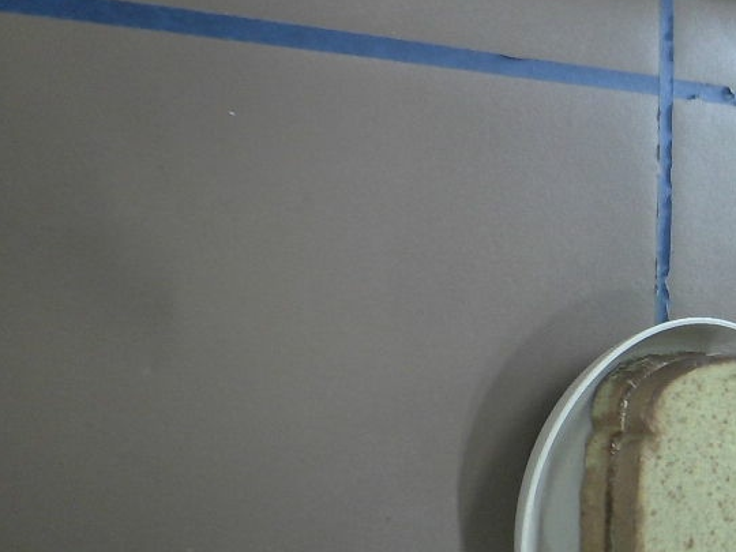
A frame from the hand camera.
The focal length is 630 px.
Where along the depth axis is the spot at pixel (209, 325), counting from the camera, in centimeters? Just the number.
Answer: 25.5
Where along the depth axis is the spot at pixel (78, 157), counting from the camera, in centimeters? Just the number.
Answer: 23.4
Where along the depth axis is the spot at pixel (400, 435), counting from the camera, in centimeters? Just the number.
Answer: 28.9
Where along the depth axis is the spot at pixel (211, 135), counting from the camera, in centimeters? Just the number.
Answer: 25.3
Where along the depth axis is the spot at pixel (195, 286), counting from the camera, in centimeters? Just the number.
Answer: 25.2
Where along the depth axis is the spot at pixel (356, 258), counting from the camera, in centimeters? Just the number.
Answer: 27.8
